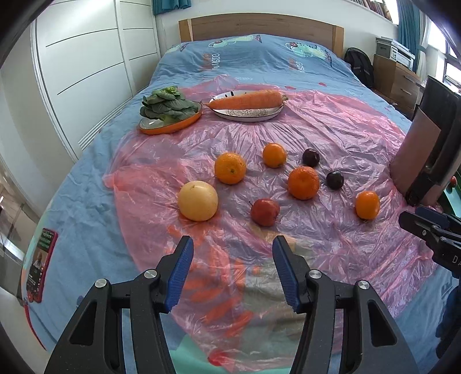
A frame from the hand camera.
In the real world, how wide is the red apple at pixel (264, 212), in mm? Answer: Approximately 30 mm
I need the actual distance from the red apple at pixel (264, 212) to the long orange carrot at pixel (263, 99), not the on-screen one. In mm, please. Answer: Approximately 307 mm
What is the distance between the camera and the long orange carrot at pixel (263, 99), in mm? Answer: Approximately 374 mm
